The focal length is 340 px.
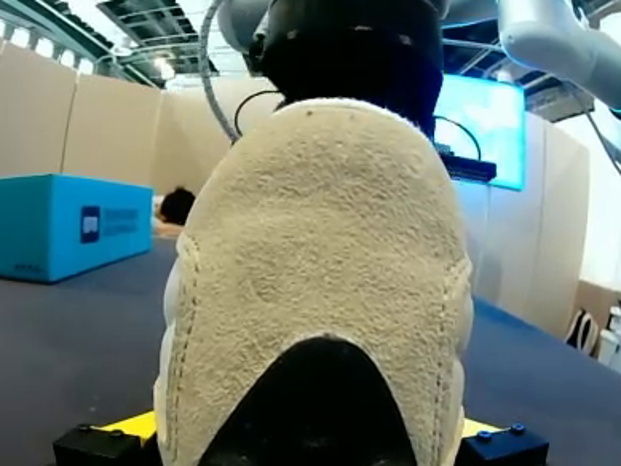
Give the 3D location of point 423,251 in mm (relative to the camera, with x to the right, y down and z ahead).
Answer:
(22, 3, 62)

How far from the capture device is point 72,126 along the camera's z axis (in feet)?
6.278

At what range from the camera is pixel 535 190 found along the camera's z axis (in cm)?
210.2

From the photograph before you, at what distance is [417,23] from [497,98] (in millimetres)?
2034

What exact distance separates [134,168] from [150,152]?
203mm

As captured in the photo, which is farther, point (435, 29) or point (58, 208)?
point (58, 208)

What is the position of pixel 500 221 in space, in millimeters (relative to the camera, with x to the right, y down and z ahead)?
(1309, -122, 2078)

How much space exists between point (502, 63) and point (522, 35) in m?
4.421

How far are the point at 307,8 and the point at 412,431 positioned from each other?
0.434 ft

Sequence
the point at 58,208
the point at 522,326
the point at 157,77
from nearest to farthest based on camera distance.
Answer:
the point at 58,208
the point at 522,326
the point at 157,77

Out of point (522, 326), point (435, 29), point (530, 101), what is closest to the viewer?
point (435, 29)

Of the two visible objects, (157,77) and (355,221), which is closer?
(355,221)

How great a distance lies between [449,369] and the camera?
0.058 meters

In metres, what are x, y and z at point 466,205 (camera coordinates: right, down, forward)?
(1.018, -0.208, 2.044)

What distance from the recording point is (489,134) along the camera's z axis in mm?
1704

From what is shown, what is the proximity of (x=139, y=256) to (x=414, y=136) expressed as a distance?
25.52 inches

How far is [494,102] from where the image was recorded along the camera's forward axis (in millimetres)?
1683

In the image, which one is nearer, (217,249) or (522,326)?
(217,249)

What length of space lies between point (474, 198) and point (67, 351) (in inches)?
89.18

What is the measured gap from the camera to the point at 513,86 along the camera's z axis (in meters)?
1.641

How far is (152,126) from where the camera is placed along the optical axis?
8.336ft

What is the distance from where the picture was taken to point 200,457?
1.96 inches

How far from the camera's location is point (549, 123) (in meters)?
2.082
